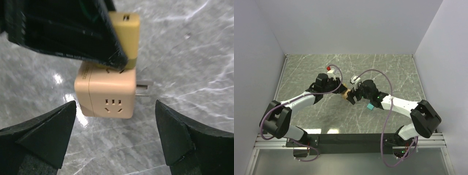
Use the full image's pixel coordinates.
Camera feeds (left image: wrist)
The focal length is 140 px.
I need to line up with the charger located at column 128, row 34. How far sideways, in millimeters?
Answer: right 12
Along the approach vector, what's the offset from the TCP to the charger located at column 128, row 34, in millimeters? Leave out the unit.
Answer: 24
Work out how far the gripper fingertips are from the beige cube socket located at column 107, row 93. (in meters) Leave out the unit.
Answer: 0.023
